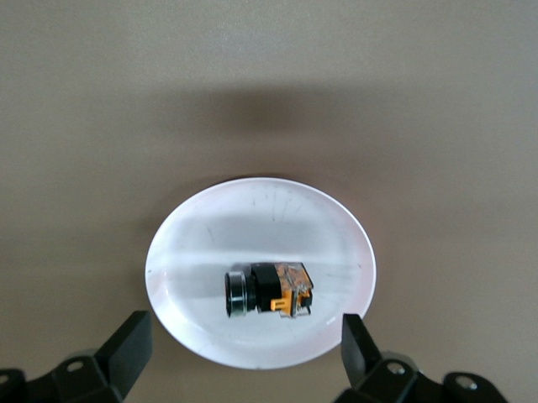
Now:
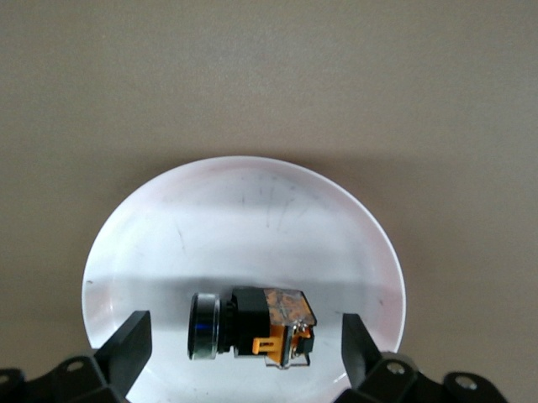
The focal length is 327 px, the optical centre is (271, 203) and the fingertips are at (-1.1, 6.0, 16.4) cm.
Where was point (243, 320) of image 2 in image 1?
[262, 289]
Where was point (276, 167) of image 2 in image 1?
[276, 181]
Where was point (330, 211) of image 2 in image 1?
[319, 206]
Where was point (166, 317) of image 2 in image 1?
[204, 288]
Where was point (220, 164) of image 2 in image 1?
[235, 183]
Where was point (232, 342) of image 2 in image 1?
[256, 303]
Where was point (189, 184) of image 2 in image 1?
[212, 196]
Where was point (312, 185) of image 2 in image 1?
[304, 190]
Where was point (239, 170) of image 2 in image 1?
[249, 184]
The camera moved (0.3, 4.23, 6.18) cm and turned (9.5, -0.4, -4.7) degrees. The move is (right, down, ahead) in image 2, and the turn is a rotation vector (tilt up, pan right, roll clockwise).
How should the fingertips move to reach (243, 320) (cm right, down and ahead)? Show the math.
Same point in image 1: (262, 289)
Lens distortion: small
Corrected for the turn = (262, 289) rotated by (-9.5, 0.4, 4.7) degrees = (254, 349)
Disparity in y = 349 − 320 = 29 px
Pixels from centre = 349 − 203 = 146 px
Depth = (focal length × move down − pixels from centre × move ahead) / disparity = (327 × 4.23 − 146 × 6.18) / 29 = (1383.21 − 902.28) / 29 = 480.93 / 29 = 16.6 cm
Right of the camera = (x − centre x) × depth / focal length = (243 − 271) × 16.6 / 327 = -1.4 cm
Down from the camera = (y − centre y) × depth / focal length = (320 − 203) × 16.6 / 327 = 5.9 cm
From the fingertips = (right, down, depth) − fingertips = (-1.4, 5.9, 16.6) − (-1.1, 6.0, 16.4) = (-0.3, -0.1, 0.2) cm
Between the fingers? yes
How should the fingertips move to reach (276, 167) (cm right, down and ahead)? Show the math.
Same point in image 1: (276, 181)
Lens distortion: small
Corrected for the turn = (276, 181) rotated by (-9.5, 0.4, 4.7) degrees = (278, 236)
Disparity in y = 236 − 167 = 69 px
Pixels from centre = 236 − 203 = 33 px
Depth = (focal length × move down − pixels from centre × move ahead) / disparity = (327 × 4.23 − 33 × 6.18) / 69 = (1383.21 − 203.94) / 69 = 1179.27 / 69 = 17.1 cm
Right of the camera = (x − centre x) × depth / focal length = (276 − 271) × 17.1 / 327 = 0.3 cm
Down from the camera = (y − centre y) × depth / focal length = (167 − 203) × 17.1 / 327 = -1.9 cm
From the fingertips = (right, down, depth) − fingertips = (0.3, -1.9, 17.1) − (-1.1, 6.0, 16.4) = (1.4, -7.9, 0.7) cm
Between the fingers? no
